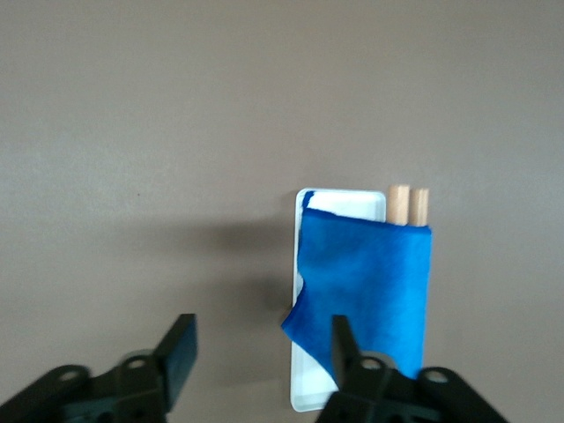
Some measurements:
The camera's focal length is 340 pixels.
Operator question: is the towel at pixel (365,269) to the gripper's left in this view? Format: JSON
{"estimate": false}
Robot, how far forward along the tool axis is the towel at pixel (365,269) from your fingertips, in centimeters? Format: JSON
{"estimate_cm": 10.6}
